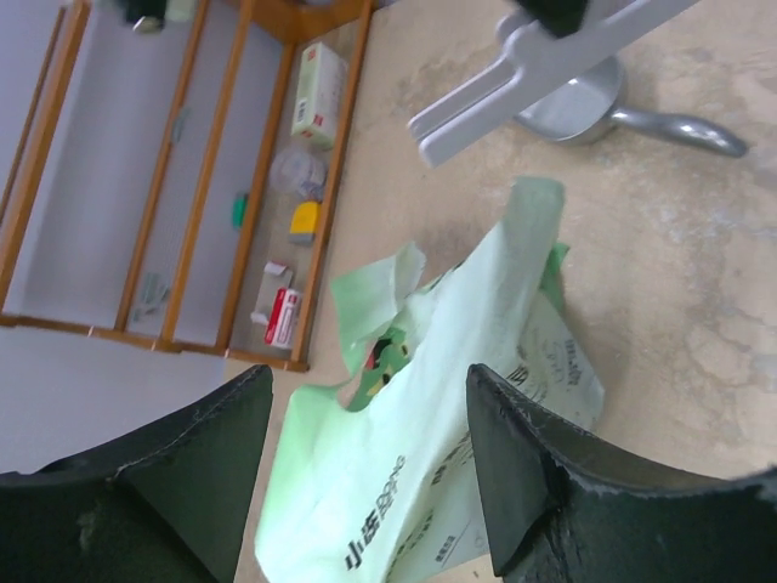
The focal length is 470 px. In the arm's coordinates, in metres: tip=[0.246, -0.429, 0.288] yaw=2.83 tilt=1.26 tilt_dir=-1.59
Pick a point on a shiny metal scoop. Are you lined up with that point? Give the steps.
Shiny metal scoop: at (584, 108)
Going straight down, the gripper lands at: (597, 411)
Gap right in the image ~ 0.011 m (as if seen from straight overhead; perspective puts the point's pixel left of the landing spot)
Gap up in the image ~ 0.254 m
Image right, in the arm's axes = (cos(yaw), sin(yaw)) = (cos(2.83), sin(2.83)) = (-0.952, 0.307)
Image up, in the arm's axes = (-sin(yaw), cos(yaw)) = (-0.307, -0.952)
Move = gap right * image right + gap up * image up = 0.011 * (-0.952, 0.307) + 0.254 * (-0.307, -0.952) = (-0.088, -0.238) m
Target = tip + move = (0.246, -0.429) + (-0.088, -0.238) = (0.158, -0.667) m
Length of the move = sqrt((-0.088)**2 + (-0.238)**2) = 0.254 m
Lined up (within 0.02 m)? 0.254 >= 0.02, so no
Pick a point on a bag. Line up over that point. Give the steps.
Bag: at (373, 498)
Going straight down, the gripper lands at: (597, 411)
Gap right in the image ~ -0.082 m
Gap up in the image ~ -0.048 m
Image right, in the arm's axes = (cos(yaw), sin(yaw)) = (cos(2.83), sin(2.83)) = (-0.952, 0.307)
Image up, in the arm's axes = (-sin(yaw), cos(yaw)) = (-0.307, -0.952)
Move = gap right * image right + gap up * image up = -0.082 * (-0.952, 0.307) + (-0.048) * (-0.307, -0.952) = (0.093, 0.021) m
Target = tip + move = (0.246, -0.429) + (0.093, 0.021) = (0.339, -0.408) m
Length of the move = sqrt(0.093**2 + 0.021**2) = 0.095 m
Already lined up (within 0.02 m)? 0.095 >= 0.02, so no
